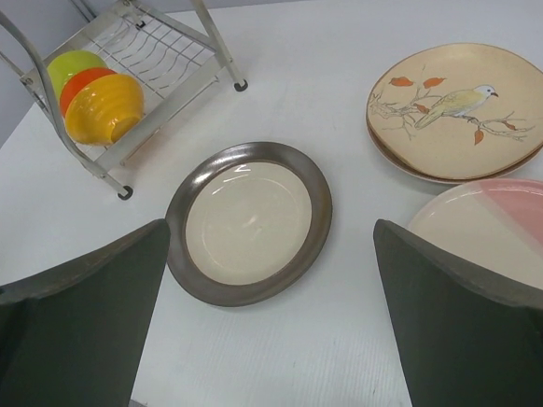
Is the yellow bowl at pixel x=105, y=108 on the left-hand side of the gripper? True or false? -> true
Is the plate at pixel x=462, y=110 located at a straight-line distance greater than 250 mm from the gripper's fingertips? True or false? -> true
